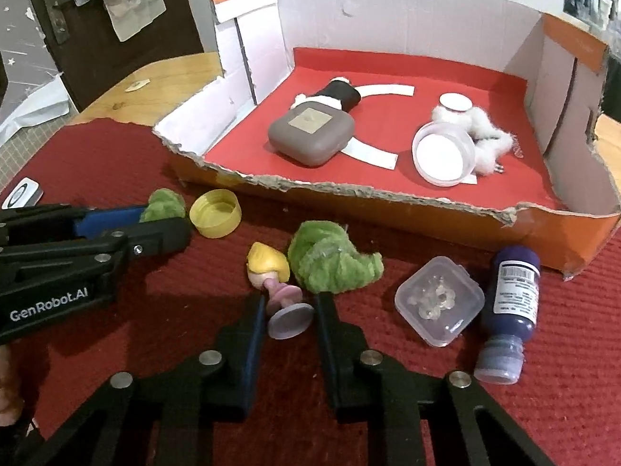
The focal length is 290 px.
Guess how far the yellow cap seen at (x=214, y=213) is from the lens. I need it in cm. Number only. 17.7
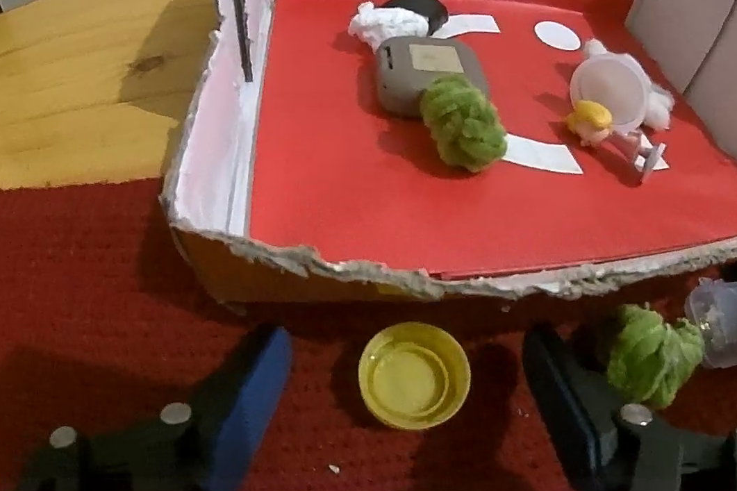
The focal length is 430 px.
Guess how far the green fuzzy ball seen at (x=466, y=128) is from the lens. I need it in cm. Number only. 14.6
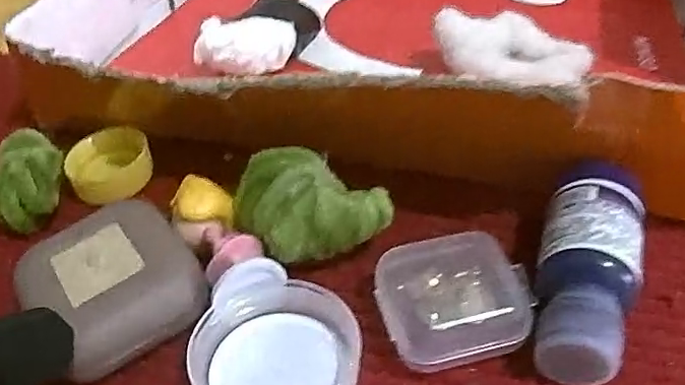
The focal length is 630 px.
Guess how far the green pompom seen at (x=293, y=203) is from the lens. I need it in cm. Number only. 16.2
